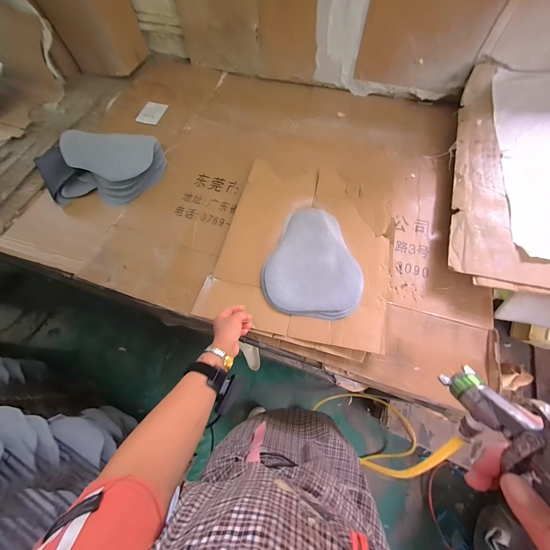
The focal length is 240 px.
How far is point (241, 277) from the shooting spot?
69.7 cm

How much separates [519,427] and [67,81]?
1.760m

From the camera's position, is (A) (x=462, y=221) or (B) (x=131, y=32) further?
(B) (x=131, y=32)

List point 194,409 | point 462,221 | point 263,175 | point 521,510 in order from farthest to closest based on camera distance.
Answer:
point 263,175, point 462,221, point 194,409, point 521,510

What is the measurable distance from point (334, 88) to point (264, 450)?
1.401 m

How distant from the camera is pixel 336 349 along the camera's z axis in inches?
23.27

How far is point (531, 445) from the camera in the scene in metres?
0.174

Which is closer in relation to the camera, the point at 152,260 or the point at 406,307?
the point at 406,307

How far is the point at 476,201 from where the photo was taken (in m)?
0.685

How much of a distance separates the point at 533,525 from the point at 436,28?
1276 mm

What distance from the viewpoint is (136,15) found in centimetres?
111.2

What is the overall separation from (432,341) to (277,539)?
21.99 inches

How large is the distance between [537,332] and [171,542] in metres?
1.503

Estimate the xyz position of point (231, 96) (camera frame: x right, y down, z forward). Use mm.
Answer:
(-202, -828, 1105)

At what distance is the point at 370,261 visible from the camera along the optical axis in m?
0.687

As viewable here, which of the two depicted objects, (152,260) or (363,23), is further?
(363,23)

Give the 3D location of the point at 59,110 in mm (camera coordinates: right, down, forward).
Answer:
(-932, -713, 1030)

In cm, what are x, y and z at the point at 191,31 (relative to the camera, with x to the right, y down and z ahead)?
(-37.6, -110.0, 107.6)

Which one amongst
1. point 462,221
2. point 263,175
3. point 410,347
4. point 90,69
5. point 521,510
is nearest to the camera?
point 521,510

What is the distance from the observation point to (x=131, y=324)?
1.379 meters

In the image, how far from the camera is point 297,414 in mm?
739

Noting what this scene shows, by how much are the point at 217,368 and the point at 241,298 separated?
0.880 ft

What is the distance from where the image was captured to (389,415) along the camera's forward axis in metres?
1.077
